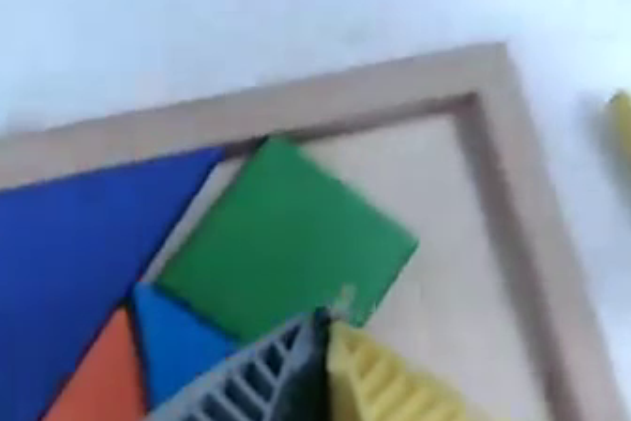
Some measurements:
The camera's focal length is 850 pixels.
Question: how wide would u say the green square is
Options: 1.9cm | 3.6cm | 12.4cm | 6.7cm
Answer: 3.6cm

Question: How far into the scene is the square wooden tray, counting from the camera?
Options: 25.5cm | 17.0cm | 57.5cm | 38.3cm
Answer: 17.0cm

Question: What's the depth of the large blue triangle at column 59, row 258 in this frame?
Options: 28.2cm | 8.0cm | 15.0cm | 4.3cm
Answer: 15.0cm

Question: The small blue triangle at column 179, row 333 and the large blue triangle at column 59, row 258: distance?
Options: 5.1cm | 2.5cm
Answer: 2.5cm

